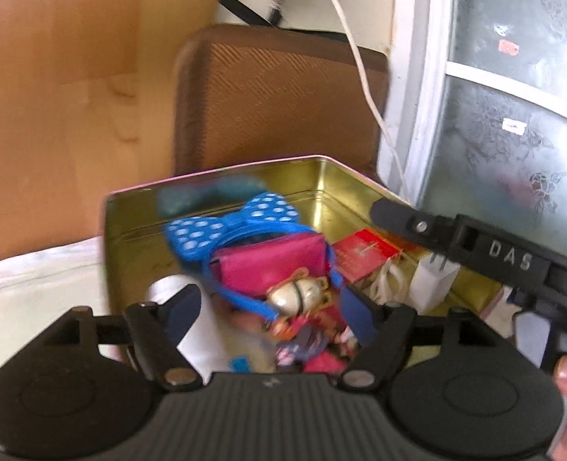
Between the blue polka-dot bow at 231,227 and the white charger plug at 433,286, the one that comes first in depth is the white charger plug.
The scene depth at the magenta pouch at 271,262 is 26.4 cm.
As far as I can tell, the gold round trinket at 299,290 is 24.9 cm from the camera.
The gold-lined pink tin at 317,168 has a depth from the camera of 43.2 cm.
In this image, the depth of the red box at 364,255 is roughly 31.0 cm.
The distance from the camera to the surface at 327,122 is 43.6 cm.
The z-distance from the camera to the surface at 295,36 is 34.1 cm.
